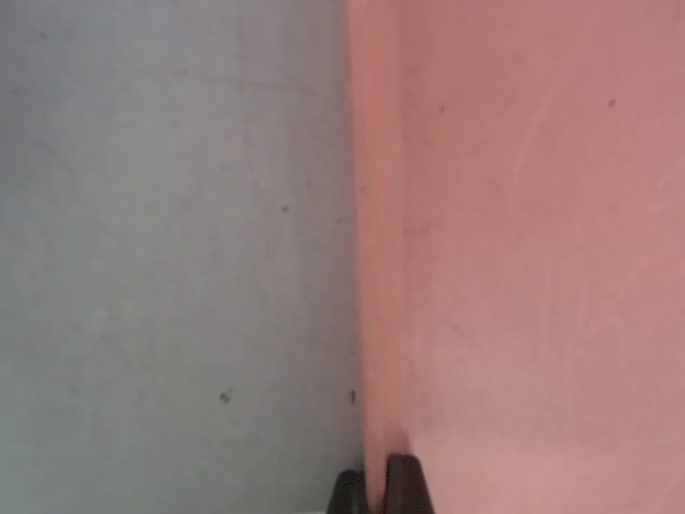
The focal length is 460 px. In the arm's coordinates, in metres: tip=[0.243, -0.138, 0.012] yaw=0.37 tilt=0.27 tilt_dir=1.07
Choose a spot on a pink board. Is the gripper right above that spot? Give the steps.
Pink board: pixel (670, 10)
Spot straight below the gripper: (342, 481)
Offset right in the picture ≈ 0.052 m
Offset up in the picture ≈ 0.085 m
Picture right, in the arm's axes = (cos(yaw), sin(yaw)) = (cos(0.37), sin(0.37)) = (0.932, 0.362)
Picture up, in the arm's axes = (-sin(yaw), cos(yaw)) = (-0.362, 0.932)
Move = offset right · picture right + offset up · picture up = 0.052 · (0.932, 0.362) + 0.085 · (-0.362, 0.932) = (0.018, 0.098) m
Goal = tip + move = (0.243, -0.138) + (0.018, 0.098) = (0.261, -0.040) m
Distance to move = √(0.018² + 0.098²) = 0.100 m
Lined up (within 0.02 m)? 0.100 ≥ 0.02, so no
